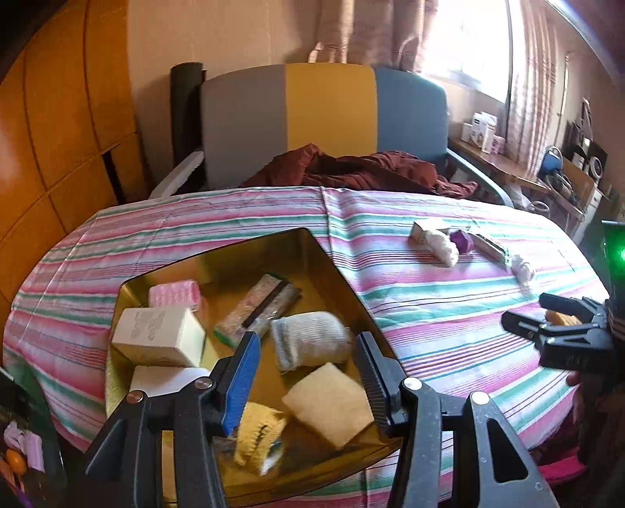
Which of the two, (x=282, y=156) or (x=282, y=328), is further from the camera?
(x=282, y=156)

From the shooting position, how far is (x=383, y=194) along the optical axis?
0.504 metres

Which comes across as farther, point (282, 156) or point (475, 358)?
point (282, 156)

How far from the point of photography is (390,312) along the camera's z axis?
280 mm

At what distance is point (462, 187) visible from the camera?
2.095ft

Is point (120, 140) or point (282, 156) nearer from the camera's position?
point (282, 156)

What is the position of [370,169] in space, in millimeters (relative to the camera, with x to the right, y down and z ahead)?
(171, -283, 596)

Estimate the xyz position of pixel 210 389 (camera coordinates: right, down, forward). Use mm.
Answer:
(-34, 41, 73)

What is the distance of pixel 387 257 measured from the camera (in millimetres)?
352

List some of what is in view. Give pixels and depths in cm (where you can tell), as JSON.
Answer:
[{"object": "pink hair roller", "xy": [174, 293], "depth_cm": 26.6}, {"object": "grey sock", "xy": [309, 344], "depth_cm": 21.2}, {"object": "cluttered shelf", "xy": [508, 164]}, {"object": "white box", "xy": [156, 340], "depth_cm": 19.7}, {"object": "tan sponge", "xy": [328, 403], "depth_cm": 16.8}, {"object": "gold tray", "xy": [325, 284], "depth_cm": 29.7}]

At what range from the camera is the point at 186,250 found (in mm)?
379

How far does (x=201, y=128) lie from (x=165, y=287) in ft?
3.054

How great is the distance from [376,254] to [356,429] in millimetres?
261

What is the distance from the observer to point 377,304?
292 millimetres

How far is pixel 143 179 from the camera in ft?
3.528

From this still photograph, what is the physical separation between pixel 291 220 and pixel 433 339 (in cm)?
30.3

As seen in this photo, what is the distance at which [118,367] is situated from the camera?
190 millimetres

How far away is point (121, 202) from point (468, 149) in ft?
5.991
